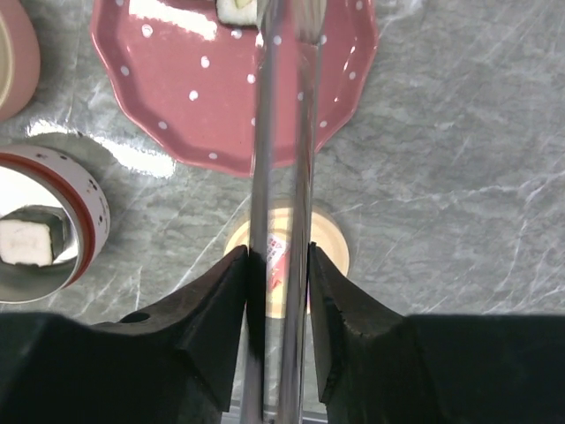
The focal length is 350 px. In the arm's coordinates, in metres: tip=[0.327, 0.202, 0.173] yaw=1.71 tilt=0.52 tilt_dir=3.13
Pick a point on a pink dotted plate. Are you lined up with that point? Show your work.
Pink dotted plate: at (181, 68)
Spot straight below the gripper: (268, 165)
Error right in the picture ≈ -0.063 m
Error up in the picture ≈ 0.077 m
Picture right, in the arm's axes = (cos(yaw), sin(yaw)) = (cos(1.71), sin(1.71)) = (-0.139, 0.990)
Picture up, in the arm's axes = (-sin(yaw), cos(yaw)) = (-0.990, -0.139)
Move = error right × picture right + error up × picture up = -0.063 × (-0.139, 0.990) + 0.077 × (-0.990, -0.139) = (-0.067, -0.073) m
New position = tip + move = (0.327, 0.202) + (-0.067, -0.073) = (0.260, 0.129) m
Distance to move = √((-0.067)² + (-0.073)²) = 0.099 m
Lined up (within 0.02 m)? 0.099 ≥ 0.02, so no
